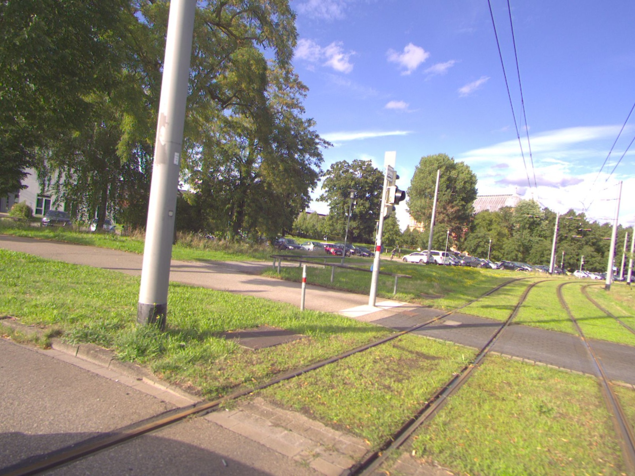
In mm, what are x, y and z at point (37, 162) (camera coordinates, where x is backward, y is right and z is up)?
(-20946, -14654, 3828)

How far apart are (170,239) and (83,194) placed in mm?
22185

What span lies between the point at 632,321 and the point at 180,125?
1598 cm

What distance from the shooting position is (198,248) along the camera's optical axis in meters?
19.1

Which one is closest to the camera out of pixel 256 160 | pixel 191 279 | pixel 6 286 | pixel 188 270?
pixel 6 286

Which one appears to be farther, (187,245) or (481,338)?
(187,245)

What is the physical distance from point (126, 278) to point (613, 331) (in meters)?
12.9

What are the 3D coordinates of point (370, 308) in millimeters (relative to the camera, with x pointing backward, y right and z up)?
(-9451, 1300, -1647)

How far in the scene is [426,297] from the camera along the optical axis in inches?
524

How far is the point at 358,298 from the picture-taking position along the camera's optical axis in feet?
35.9

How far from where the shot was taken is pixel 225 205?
26.0m

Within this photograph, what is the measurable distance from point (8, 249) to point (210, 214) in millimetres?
15317

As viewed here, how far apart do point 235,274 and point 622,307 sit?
1902 centimetres

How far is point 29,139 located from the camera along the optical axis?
63.7 feet

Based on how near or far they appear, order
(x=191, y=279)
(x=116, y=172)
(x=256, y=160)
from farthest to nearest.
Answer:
1. (x=256, y=160)
2. (x=116, y=172)
3. (x=191, y=279)

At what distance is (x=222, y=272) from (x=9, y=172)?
1464 centimetres

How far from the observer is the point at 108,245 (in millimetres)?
15903

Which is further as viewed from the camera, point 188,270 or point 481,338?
point 188,270

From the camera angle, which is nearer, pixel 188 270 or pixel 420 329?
pixel 420 329

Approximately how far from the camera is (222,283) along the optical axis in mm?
10752

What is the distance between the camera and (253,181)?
24697mm

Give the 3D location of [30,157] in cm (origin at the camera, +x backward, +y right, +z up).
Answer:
(-1994, -1429, 386)

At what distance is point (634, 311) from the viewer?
1755cm
